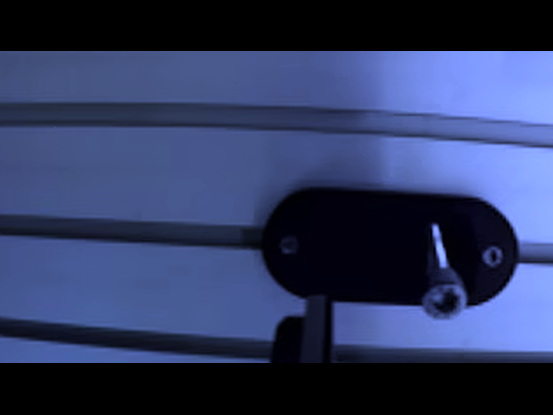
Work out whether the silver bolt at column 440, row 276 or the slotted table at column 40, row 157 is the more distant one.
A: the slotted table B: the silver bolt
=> A
